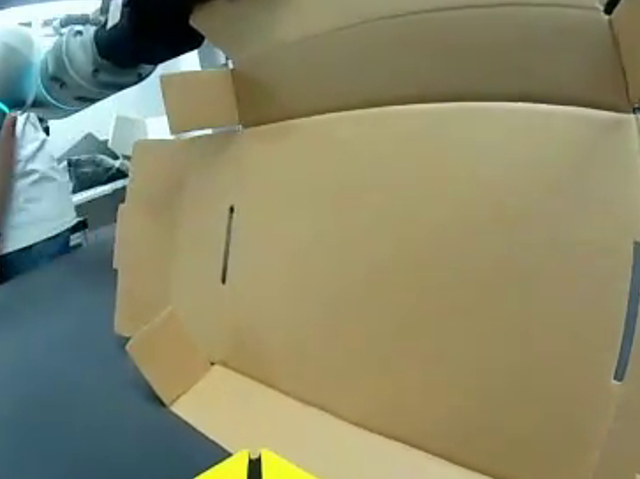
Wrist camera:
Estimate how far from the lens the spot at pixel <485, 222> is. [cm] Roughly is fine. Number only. 13
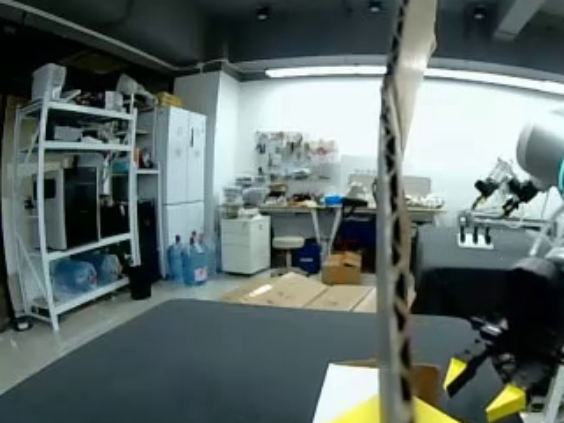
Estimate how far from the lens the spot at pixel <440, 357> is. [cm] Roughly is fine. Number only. 49
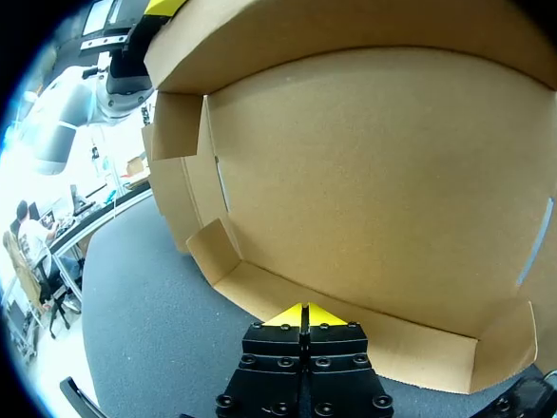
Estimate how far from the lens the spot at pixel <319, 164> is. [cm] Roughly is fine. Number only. 10
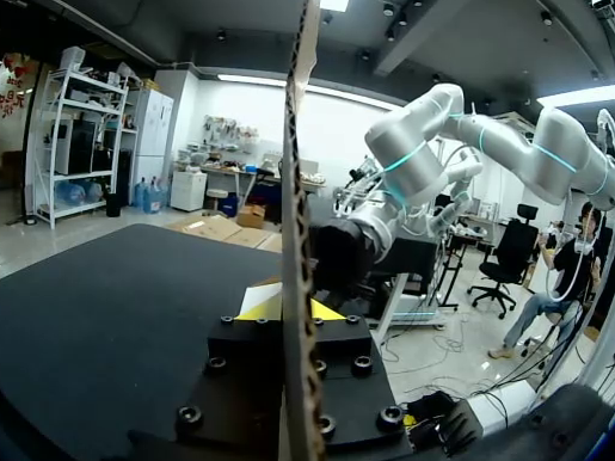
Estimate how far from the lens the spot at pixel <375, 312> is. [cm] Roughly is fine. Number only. 180
